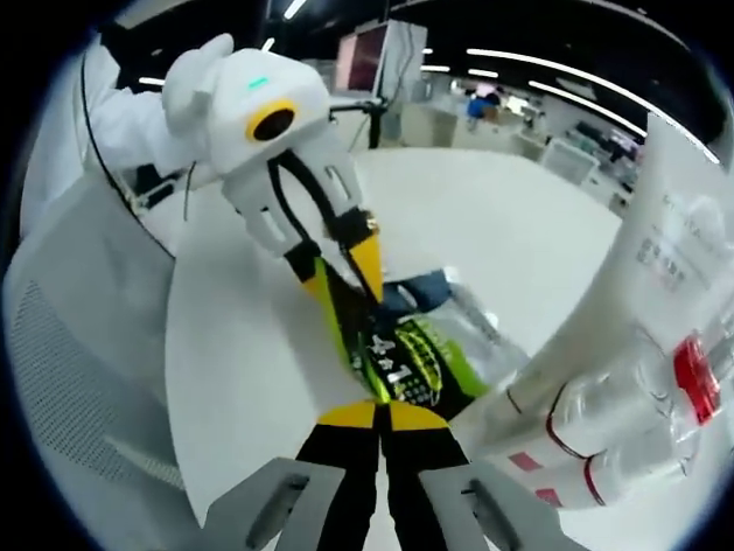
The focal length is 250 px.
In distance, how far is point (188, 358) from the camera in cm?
15.5

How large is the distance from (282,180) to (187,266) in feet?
0.808

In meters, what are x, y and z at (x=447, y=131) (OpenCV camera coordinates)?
(0.976, -1.826, 2.586)

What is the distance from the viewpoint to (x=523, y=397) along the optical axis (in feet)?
0.321

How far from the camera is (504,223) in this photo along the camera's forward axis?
12.95 inches

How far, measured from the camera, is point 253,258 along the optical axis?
247 mm

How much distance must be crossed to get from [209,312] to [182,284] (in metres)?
0.068

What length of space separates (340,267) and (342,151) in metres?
0.115

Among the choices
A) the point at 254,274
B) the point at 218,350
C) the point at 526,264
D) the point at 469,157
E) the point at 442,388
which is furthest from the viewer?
the point at 469,157

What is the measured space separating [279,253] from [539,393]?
0.170m

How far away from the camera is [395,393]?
0.453 feet

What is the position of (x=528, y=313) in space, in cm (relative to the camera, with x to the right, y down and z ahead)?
(15.6, 3.6, 20.0)

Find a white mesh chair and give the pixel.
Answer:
(76,381)

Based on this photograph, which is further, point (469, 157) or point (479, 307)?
point (469, 157)

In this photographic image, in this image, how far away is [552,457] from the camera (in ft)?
0.173

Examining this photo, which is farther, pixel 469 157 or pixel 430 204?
pixel 469 157

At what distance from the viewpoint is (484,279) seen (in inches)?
9.21

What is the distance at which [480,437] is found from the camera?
0.121 m
